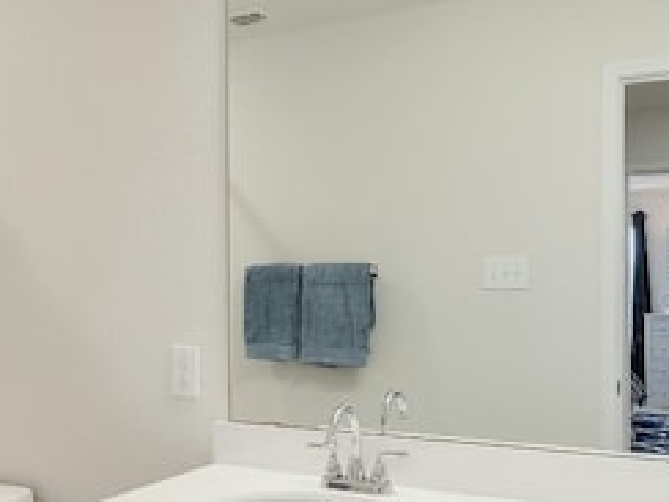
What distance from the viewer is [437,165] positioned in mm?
1673

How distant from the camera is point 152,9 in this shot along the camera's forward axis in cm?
197

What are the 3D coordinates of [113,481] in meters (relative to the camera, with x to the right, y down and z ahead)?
(-0.55, 0.57, 1.93)

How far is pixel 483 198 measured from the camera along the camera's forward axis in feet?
5.34

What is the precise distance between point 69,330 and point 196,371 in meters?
0.40

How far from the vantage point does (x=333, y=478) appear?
61.0 inches

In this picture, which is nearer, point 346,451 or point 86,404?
point 346,451

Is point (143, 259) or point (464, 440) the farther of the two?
point (143, 259)

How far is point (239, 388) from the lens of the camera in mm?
1792

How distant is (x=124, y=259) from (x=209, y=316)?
285mm

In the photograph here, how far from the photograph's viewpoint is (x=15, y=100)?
216 centimetres

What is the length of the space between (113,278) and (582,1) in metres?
1.17

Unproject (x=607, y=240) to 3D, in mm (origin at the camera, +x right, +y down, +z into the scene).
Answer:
(485, -11, 1505)

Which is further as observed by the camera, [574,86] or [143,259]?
[143,259]

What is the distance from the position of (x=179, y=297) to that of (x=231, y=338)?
0.17m

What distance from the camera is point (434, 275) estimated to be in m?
1.67

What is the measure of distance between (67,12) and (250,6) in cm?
54

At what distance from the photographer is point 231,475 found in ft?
5.48

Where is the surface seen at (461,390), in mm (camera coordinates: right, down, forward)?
(248, 280, 1593)

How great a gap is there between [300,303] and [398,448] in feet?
1.27

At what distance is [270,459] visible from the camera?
1732 millimetres
